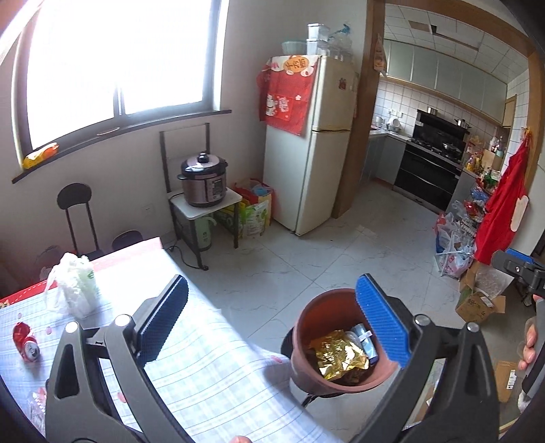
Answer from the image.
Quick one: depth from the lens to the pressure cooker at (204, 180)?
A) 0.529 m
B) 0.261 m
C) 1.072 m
C
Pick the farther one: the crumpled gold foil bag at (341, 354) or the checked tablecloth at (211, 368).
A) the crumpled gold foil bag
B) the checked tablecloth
A
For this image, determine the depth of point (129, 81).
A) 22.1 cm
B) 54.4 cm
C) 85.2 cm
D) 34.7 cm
C
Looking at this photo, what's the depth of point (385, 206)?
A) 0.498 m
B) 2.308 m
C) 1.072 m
B
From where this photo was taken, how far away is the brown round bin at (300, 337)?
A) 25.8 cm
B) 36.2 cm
B
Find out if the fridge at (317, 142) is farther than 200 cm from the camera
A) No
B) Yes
A
